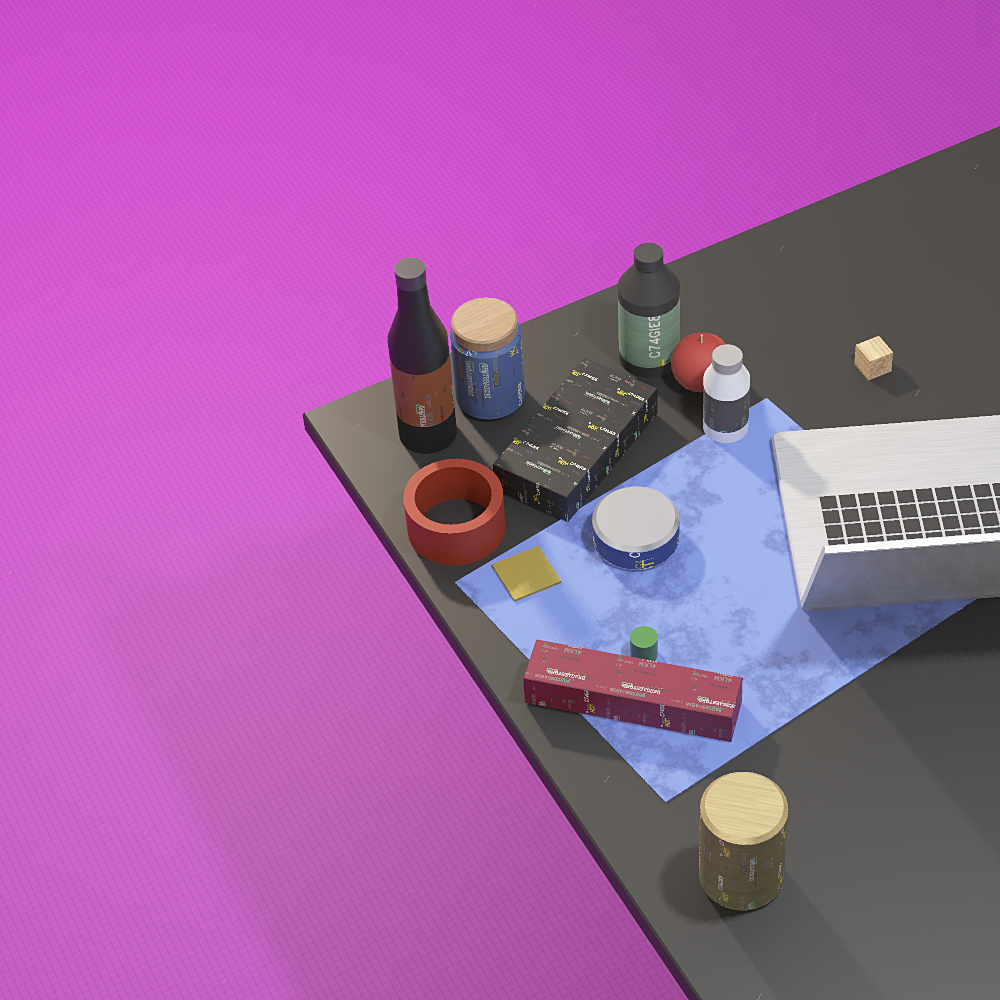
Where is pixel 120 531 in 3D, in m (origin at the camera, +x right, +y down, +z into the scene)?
(-0.513, 0.043, 3.259)

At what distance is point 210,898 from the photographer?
9.399ft

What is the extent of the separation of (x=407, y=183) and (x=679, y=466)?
4.534ft

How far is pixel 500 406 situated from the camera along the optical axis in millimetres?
2477

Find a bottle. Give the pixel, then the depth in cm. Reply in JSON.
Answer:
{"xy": [420, 365], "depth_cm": 237.3}

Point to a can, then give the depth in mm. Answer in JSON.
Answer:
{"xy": [742, 840], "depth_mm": 2010}

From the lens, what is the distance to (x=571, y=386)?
246.6 cm

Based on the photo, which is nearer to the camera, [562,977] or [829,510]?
[829,510]

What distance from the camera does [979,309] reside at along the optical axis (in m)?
2.565

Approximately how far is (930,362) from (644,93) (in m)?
1.409

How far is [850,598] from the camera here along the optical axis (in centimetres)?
226.9

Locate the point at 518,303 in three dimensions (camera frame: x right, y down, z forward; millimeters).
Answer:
(27, -286, 3513)

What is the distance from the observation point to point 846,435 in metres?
2.437

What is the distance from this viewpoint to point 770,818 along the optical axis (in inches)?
79.57

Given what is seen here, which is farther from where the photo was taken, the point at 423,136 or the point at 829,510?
the point at 423,136

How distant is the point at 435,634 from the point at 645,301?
0.799 m

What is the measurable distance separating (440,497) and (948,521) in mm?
502

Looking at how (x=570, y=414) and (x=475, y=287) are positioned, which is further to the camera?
(x=475, y=287)

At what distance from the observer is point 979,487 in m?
2.379
